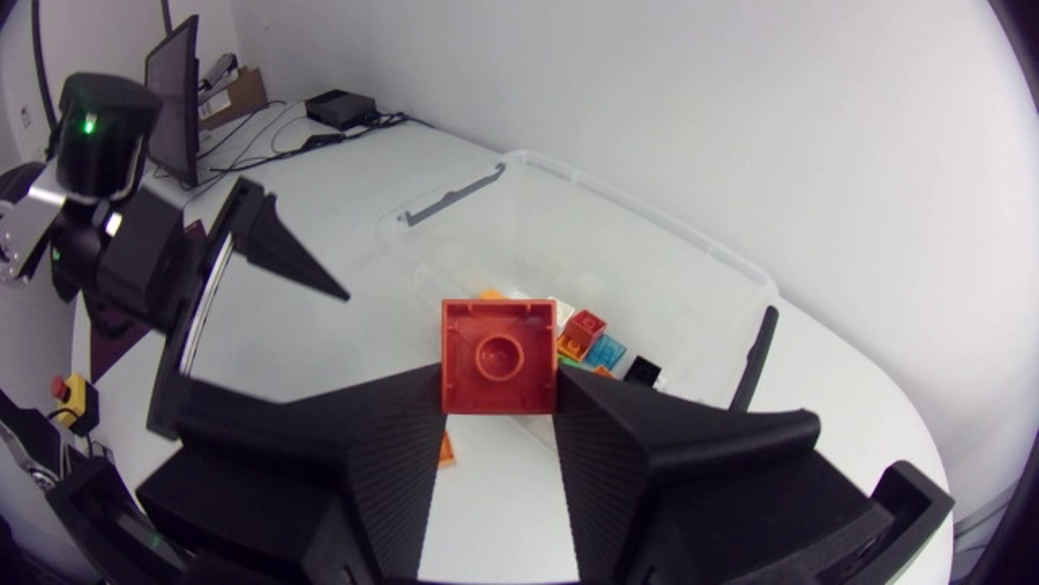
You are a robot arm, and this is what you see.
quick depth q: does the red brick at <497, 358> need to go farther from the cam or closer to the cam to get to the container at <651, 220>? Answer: Farther.
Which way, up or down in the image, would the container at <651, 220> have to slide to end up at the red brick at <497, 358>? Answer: Down.
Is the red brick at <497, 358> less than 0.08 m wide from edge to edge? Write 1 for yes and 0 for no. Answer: 1
